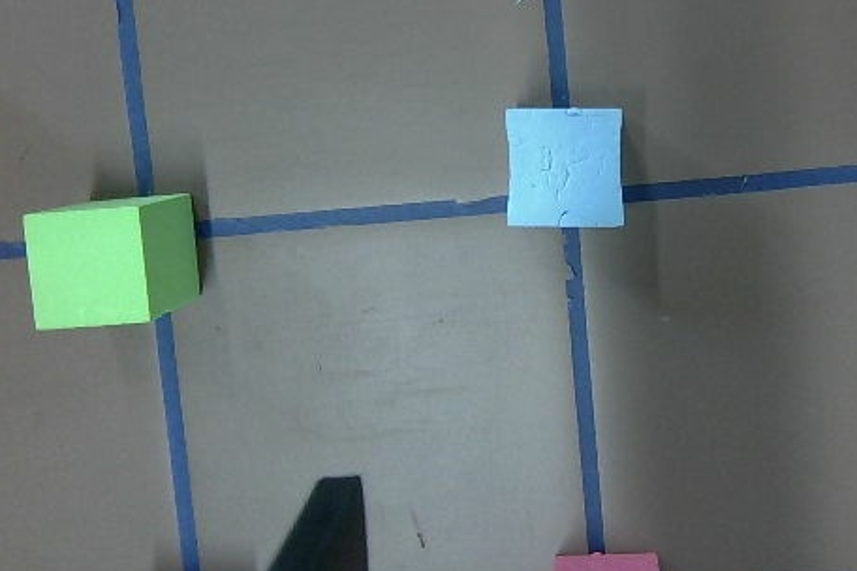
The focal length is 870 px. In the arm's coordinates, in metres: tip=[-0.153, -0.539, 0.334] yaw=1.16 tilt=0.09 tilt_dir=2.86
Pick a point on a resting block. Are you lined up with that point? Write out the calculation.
Resting block: at (108, 260)
Going straight down, the gripper lands at: (591, 262)
Error right in the picture ≈ -0.246 m
Error up in the picture ≈ 0.013 m
Picture right, in the arm's axes = (cos(yaw), sin(yaw)) = (cos(1.16), sin(1.16)) = (0.399, 0.917)
Picture up, in the arm's axes = (-sin(yaw), cos(yaw)) = (-0.917, 0.399)
Move = error right * picture right + error up * picture up = -0.246 * (0.399, 0.917) + 0.013 * (-0.917, 0.399) = (-0.110, -0.220) m
New position = tip + move = (-0.153, -0.539) + (-0.110, -0.220) = (-0.263, -0.759) m
Length of the move = sqrt((-0.110)^2 + (-0.220)^2) = 0.246 m
Lined up (within 0.02 m)? 0.246 >= 0.02, so no
